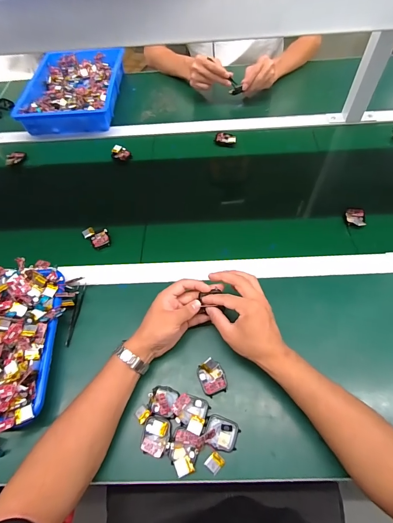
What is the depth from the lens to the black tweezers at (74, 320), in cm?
52.0
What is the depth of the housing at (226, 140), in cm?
75.5
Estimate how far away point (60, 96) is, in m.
0.847
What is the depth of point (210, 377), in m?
0.448
